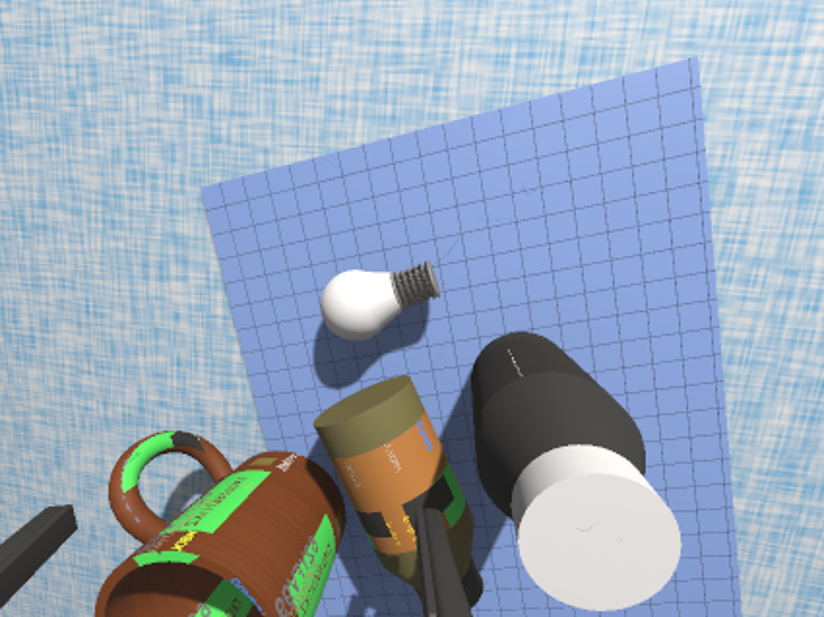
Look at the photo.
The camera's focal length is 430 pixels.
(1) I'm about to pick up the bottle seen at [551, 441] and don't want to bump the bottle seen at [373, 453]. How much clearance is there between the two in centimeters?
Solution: about 2 cm
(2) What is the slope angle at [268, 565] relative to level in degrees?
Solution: about 89 deg
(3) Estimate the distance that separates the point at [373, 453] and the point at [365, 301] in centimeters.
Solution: about 6 cm
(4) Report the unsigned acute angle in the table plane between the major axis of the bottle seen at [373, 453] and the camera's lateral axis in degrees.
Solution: about 66 deg
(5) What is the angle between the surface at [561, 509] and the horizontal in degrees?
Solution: about 0 deg
